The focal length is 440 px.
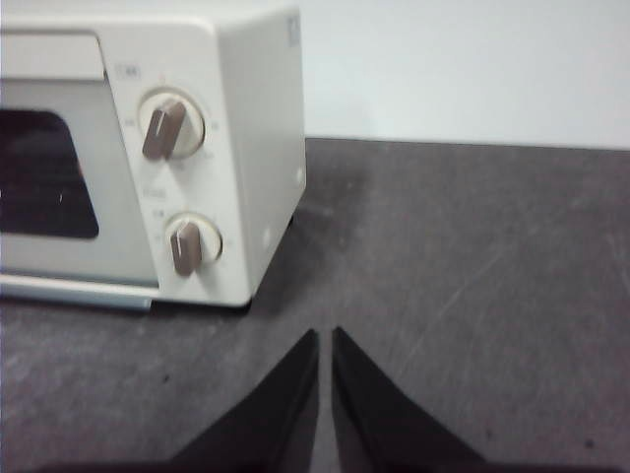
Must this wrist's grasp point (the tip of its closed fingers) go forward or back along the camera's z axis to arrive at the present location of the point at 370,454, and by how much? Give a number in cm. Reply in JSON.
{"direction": "back", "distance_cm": 5.4}

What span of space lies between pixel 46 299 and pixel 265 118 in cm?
22.7

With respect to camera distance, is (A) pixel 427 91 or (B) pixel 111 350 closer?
(B) pixel 111 350

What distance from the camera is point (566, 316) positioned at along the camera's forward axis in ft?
1.101

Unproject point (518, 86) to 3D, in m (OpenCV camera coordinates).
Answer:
(0.282, -0.215, 0.645)

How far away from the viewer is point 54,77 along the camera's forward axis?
24.1 cm

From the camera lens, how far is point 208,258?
28.2 centimetres

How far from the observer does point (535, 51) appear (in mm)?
618

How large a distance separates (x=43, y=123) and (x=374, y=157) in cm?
45.0

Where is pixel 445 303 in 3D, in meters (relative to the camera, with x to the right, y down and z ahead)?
(0.096, 0.053, 0.348)

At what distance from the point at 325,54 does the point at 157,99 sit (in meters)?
0.482

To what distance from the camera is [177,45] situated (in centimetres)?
22.2

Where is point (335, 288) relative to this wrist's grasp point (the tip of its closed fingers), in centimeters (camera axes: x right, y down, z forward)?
(0.9, 1.4, 24.2)

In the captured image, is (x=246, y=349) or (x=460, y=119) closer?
(x=246, y=349)

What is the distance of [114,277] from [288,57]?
0.692 feet

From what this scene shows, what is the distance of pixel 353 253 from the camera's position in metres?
0.411

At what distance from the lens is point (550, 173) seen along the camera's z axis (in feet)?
1.907

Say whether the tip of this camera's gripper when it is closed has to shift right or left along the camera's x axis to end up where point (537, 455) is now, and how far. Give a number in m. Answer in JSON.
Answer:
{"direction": "right", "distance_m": 0.113}

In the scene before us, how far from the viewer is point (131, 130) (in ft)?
0.814

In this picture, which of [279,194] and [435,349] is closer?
[435,349]

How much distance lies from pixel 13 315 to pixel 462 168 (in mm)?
519

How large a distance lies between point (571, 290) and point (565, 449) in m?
0.160

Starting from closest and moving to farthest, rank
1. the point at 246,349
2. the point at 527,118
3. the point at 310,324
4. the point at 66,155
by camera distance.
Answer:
the point at 66,155
the point at 246,349
the point at 310,324
the point at 527,118

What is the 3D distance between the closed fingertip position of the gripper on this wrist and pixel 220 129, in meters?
0.156

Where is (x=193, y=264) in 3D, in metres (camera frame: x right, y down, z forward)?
(-0.079, 0.018, 0.272)

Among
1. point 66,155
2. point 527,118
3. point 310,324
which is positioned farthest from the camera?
point 527,118

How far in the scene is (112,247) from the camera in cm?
29.8
